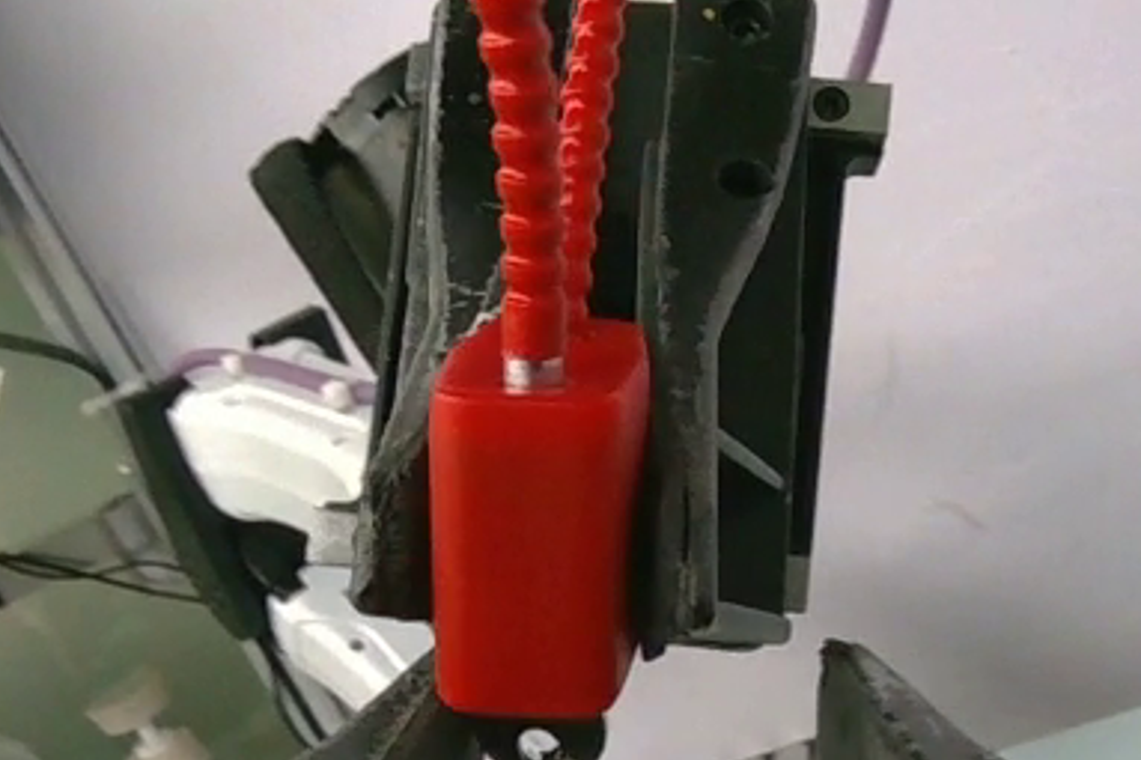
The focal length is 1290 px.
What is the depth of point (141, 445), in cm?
50.4
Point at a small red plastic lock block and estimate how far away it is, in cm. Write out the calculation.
Location: (534, 448)
Edge pixels: (539, 391), (539, 716)
Size in pixels = 716 - 391 = 325 px
True size ~ 3.0 cm
Distance from the camera = focal length * true size / size in pixels = 1290 * 3.0 / 325 = 11.9 cm
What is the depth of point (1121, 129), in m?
0.662
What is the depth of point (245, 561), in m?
0.528
